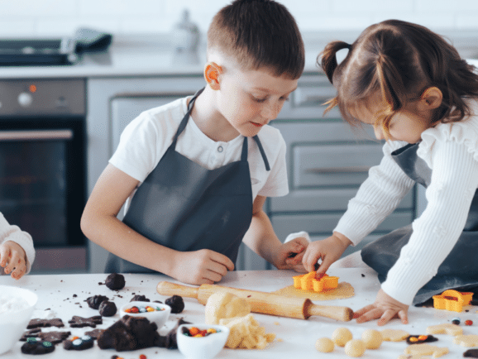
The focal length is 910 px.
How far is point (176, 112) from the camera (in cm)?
227.1
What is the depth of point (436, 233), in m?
1.764
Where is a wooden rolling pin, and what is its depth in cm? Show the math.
Location: (261, 301)
Endpoints: (157, 286), (352, 316)
Size in pixels = √((352 - 157)² + (316 - 286)²) = 197 px
Actual size ≈ 37.6 cm
Depth = focal length · actual size / size in pixels = 910 · 37.6 / 197 = 173.7 cm
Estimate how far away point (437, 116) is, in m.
1.868
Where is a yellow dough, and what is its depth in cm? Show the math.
Location: (225, 307)
Endpoints: (205, 310), (249, 303)
Size in pixels = √((249 - 205)² + (310 - 303)²) = 45 px
Actual size ≈ 8.1 cm
Depth = focal length · actual size / size in pixels = 910 · 8.1 / 45 = 163.8 cm
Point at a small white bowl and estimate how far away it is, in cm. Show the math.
Location: (150, 314)
Endpoints: (121, 307), (168, 315)
Size in pixels = √((168 - 121)² + (315 - 307)²) = 48 px
Actual size ≈ 8.6 cm
Depth = focal length · actual size / size in pixels = 910 · 8.6 / 48 = 163.0 cm
